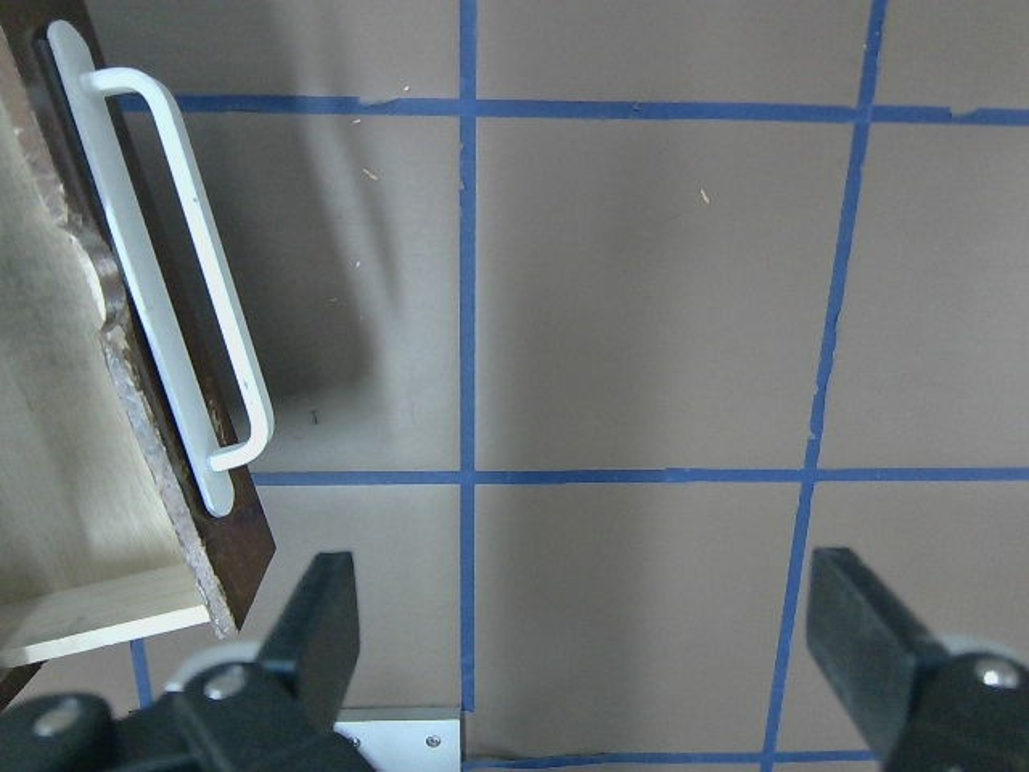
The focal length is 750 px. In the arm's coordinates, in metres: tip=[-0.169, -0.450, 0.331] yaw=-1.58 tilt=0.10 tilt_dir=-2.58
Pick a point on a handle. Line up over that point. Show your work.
Handle: pixel (87, 84)
Where the gripper would land: (529, 297)
Gap right in the picture ≈ -0.171 m
Gap up in the picture ≈ 0.113 m
Picture right, in the arm's axes = (cos(yaw), sin(yaw)) = (cos(-1.58), sin(-1.58)) = (-0.009, -1.000)
Picture up, in the arm's axes = (-sin(yaw), cos(yaw)) = (1.000, -0.009)
Move = gap right · picture right + gap up · picture up = -0.171 · (-0.009, -1.000) + 0.113 · (1.000, -0.009) = (0.115, 0.170) m
Target = tip + move = (-0.169, -0.450) + (0.115, 0.170) = (-0.054, -0.280) m
Length of the move = √(0.115² + 0.170²) = 0.205 m
Lined up before moving (within 0.02 m)? 0.205 ≥ 0.02, so no
